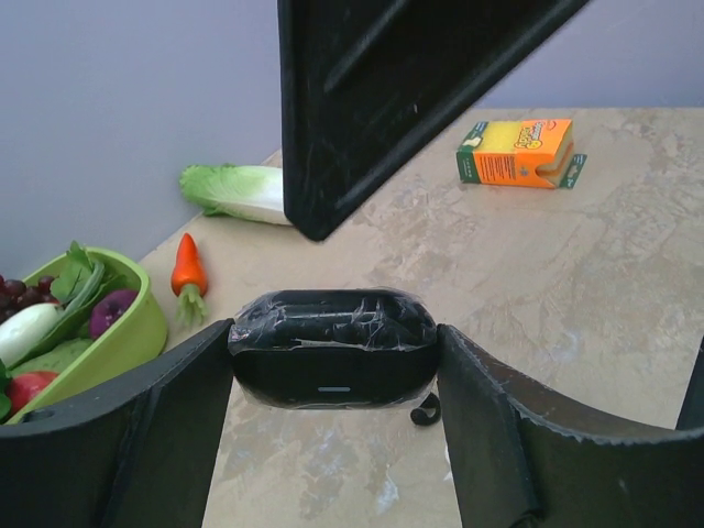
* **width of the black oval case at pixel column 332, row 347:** 3.6 centimeters
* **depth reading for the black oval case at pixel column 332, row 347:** 12.5 centimeters
